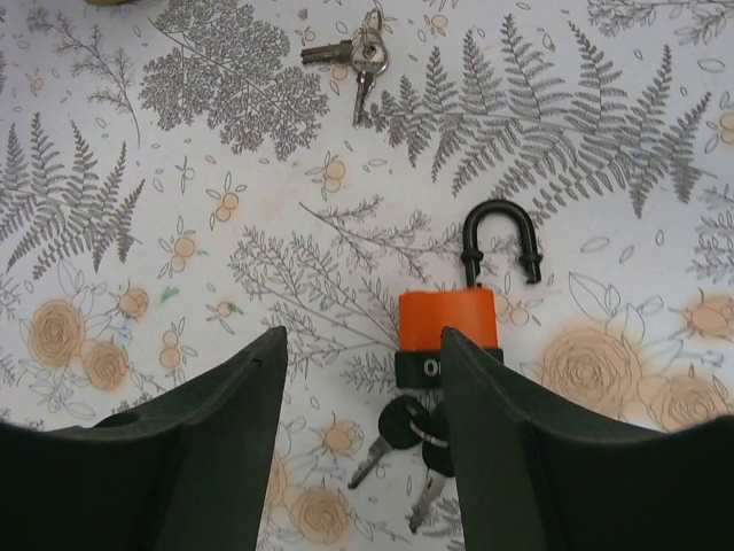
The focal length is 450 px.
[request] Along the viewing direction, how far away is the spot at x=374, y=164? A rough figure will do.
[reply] 23 centimetres
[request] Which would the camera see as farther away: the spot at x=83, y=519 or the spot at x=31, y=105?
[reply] The spot at x=31, y=105
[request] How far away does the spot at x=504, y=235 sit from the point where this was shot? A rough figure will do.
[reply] 21 centimetres
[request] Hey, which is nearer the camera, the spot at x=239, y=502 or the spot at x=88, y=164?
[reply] The spot at x=239, y=502
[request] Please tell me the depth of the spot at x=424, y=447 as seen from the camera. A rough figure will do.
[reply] 20 centimetres
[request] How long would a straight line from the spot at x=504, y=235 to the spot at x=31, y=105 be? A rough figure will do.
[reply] 30 centimetres
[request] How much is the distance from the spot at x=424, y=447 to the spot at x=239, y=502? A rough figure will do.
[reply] 12 centimetres
